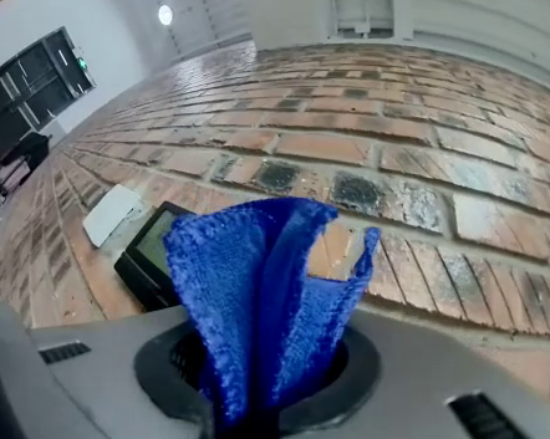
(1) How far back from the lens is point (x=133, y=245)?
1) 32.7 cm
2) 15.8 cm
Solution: 2
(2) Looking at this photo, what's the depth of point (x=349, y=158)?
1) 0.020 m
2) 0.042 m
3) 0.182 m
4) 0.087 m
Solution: 3
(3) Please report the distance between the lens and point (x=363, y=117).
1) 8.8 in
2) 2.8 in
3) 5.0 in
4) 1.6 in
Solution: 1
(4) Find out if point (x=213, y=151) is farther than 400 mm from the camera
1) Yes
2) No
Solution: 2
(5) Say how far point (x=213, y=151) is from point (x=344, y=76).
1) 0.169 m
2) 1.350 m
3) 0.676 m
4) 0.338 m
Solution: 4
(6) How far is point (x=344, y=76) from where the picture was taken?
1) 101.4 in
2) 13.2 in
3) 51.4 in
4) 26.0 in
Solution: 2
